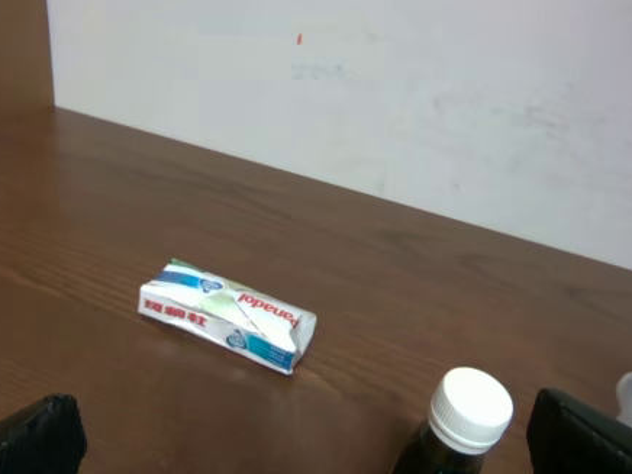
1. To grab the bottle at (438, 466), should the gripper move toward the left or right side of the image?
Right
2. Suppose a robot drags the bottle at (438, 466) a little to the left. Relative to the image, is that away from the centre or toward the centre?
Toward the centre
